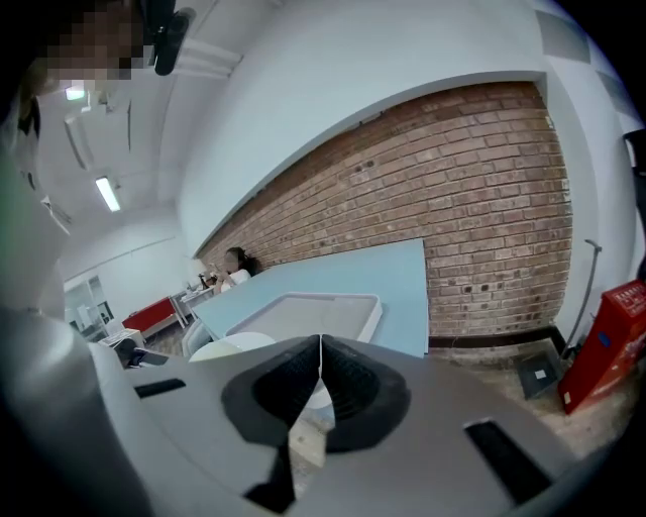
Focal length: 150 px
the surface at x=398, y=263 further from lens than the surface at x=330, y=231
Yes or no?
no
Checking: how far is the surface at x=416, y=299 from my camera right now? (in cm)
about 28.4 cm
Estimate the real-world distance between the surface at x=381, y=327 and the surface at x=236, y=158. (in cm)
about 156.9 cm
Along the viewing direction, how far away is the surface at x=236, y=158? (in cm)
about 109.0 cm
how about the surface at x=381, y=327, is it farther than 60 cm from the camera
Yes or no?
no
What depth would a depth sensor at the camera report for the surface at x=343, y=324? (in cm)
about 26.5 cm
